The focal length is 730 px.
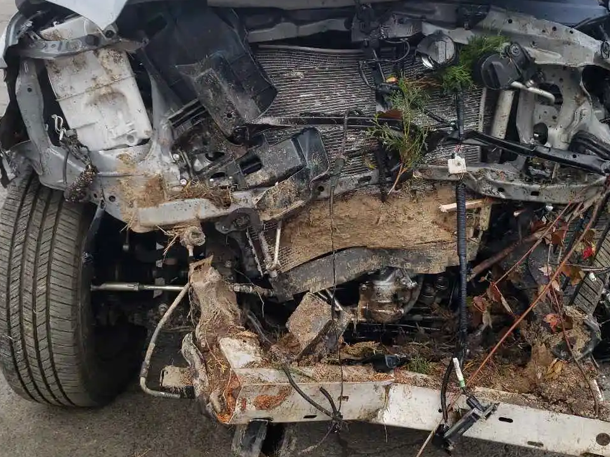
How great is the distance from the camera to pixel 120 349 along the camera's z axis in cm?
289

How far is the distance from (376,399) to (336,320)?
10.9 inches

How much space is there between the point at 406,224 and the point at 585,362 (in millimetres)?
761

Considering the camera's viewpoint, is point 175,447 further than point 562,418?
Yes

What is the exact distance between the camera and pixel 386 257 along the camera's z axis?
240 centimetres

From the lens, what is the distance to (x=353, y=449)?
2.59 m

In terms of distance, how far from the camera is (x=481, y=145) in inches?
96.7

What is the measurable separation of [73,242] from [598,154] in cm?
180

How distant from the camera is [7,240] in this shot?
98.8 inches

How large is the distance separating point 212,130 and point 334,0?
1.79ft

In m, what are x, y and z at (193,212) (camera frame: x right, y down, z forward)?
(-0.33, -0.05, 2.17)

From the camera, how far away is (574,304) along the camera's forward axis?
8.53 feet

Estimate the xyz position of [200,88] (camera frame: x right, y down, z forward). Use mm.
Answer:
(-310, -417, 2160)

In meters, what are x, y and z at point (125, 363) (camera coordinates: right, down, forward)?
(-0.71, 0.53, 2.93)

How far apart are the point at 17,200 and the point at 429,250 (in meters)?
1.42

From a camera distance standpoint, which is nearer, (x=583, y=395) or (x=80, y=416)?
(x=583, y=395)

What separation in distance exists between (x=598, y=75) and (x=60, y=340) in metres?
2.13

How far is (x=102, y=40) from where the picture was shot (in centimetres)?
216

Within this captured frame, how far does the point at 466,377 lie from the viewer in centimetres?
226

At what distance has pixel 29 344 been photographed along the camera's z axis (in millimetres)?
2493
